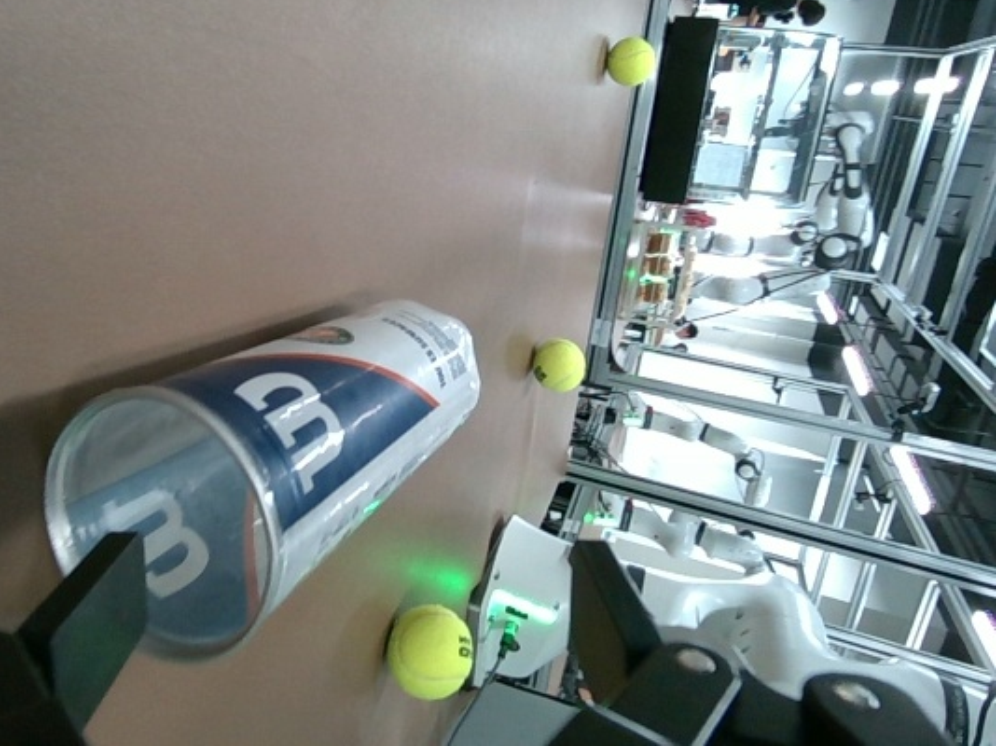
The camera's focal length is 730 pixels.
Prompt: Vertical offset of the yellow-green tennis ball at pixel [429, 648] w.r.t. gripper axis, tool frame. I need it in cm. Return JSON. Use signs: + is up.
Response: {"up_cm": -22.3}

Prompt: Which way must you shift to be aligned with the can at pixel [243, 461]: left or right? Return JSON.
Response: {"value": "left"}

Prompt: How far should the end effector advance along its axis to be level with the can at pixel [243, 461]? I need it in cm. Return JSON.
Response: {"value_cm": 2.6}

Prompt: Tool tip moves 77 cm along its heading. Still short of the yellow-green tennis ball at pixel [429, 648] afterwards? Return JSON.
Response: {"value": false}

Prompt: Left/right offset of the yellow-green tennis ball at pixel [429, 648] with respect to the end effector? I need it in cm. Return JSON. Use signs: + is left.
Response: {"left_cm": -2.8}

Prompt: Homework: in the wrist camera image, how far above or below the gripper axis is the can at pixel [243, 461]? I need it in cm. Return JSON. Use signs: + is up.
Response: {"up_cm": 1.9}

